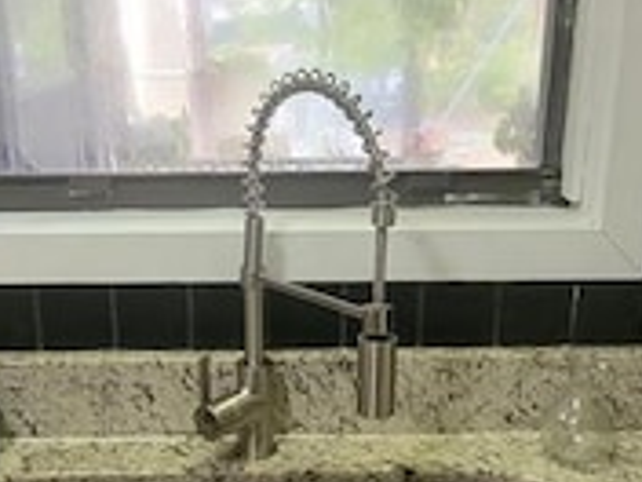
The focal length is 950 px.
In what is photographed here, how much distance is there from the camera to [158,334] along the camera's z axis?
3.86 feet

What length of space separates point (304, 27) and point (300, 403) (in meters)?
0.46

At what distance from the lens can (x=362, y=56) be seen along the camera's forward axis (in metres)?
1.20

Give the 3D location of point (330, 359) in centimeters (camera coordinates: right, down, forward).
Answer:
(1, 15, 117)

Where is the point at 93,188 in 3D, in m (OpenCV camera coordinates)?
(-0.30, -0.06, 1.21)

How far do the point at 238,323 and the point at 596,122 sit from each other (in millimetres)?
491

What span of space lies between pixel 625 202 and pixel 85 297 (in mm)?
661

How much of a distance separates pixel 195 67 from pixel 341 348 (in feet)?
1.30

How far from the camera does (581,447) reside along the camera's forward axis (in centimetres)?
114

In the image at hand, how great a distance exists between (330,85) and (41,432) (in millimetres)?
558

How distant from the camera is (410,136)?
1.23 m

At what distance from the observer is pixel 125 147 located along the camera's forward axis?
1218 mm

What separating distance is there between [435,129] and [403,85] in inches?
2.8

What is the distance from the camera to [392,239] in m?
1.16

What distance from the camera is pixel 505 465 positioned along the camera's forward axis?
3.70ft

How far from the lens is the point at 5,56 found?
1184 millimetres

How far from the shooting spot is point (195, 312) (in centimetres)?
117

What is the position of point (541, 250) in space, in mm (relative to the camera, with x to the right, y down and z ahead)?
(259, 16, 1167)
